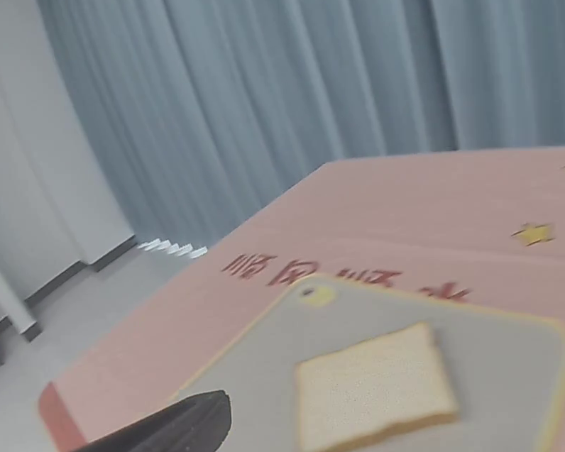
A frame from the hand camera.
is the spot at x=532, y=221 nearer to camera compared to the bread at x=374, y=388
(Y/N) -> N
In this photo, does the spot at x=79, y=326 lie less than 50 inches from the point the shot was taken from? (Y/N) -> N
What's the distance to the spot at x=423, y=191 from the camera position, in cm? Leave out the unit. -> 44.2
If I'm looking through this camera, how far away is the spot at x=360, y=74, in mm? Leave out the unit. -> 1077
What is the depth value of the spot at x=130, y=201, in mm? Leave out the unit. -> 3092
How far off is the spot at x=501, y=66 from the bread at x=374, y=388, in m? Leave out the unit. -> 0.938
